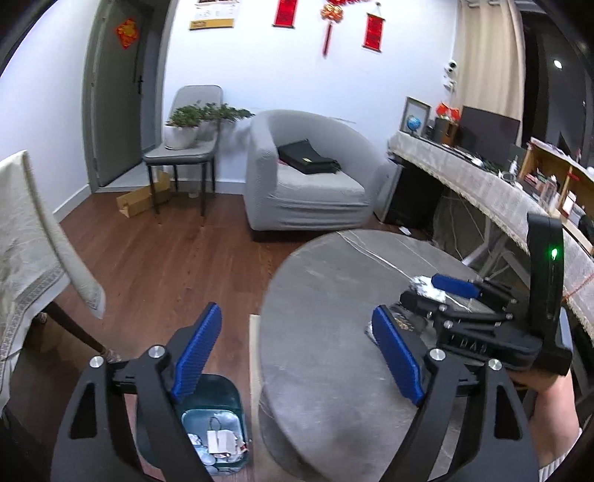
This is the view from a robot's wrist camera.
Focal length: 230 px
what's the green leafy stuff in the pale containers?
Those are potted plants.
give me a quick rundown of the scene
An indoor room with a wood-look floor, white walls and red hanging decorations. A gray table is in front, with an armchair, a chair holding potted plants and a cloth-covered desk with a monitor around it. Black gripper jaws with blue pads are in the foreground, and a hand is holding another black gripper device on the right.
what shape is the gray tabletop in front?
Round
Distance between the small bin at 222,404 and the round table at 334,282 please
539 millimetres.
